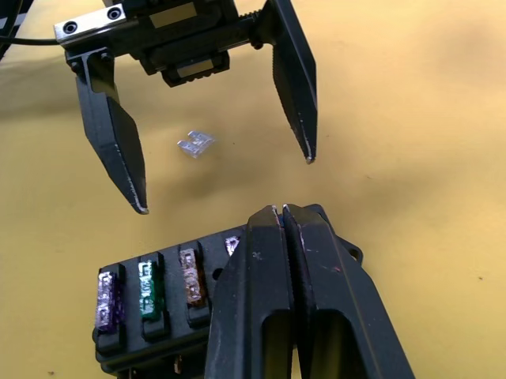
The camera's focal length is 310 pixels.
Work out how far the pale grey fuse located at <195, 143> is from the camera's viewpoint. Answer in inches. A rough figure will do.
Around 7 in.
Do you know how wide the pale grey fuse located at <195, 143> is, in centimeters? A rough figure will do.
My estimate is 2 cm.
